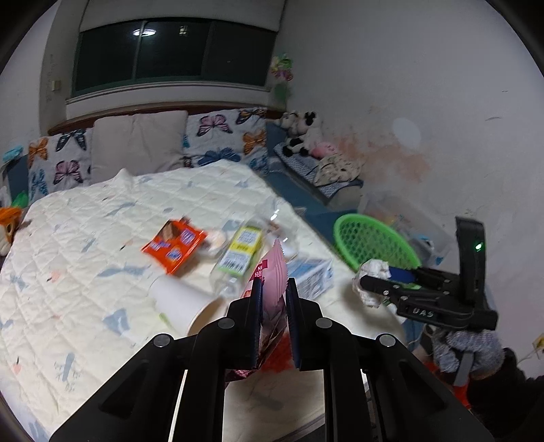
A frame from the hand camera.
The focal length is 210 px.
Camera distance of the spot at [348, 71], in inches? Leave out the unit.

40.6

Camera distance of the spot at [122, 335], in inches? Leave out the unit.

7.8

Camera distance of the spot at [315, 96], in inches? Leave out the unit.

53.3

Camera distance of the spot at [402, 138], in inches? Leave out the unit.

35.2

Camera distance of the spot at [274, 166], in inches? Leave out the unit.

59.6

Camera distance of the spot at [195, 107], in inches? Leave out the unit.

48.7

